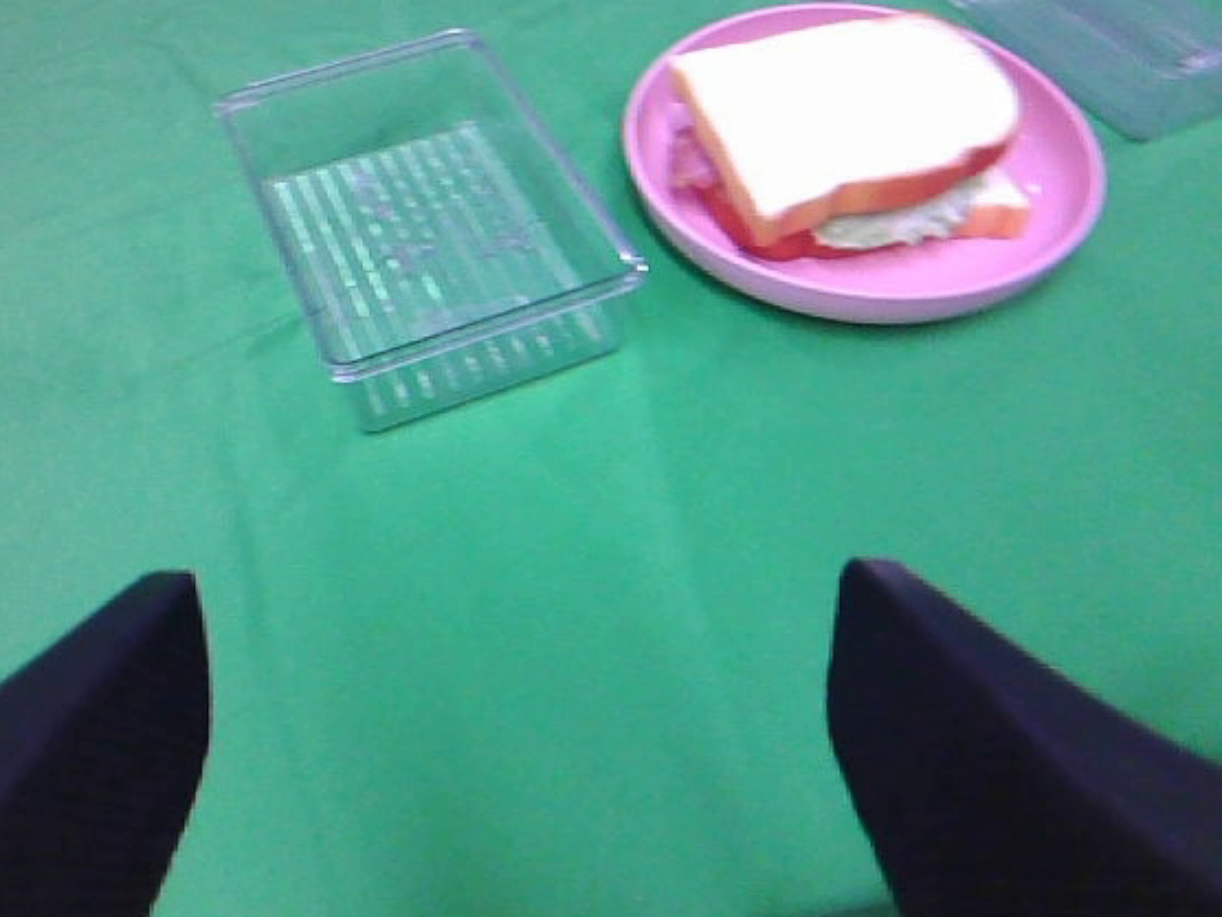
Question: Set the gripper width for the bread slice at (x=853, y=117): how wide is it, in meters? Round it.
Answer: 0.14 m

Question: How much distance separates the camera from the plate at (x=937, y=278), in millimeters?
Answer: 480 mm

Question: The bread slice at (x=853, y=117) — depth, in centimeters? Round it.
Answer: 48 cm

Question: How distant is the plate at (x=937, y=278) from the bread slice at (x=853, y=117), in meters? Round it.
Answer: 0.08 m

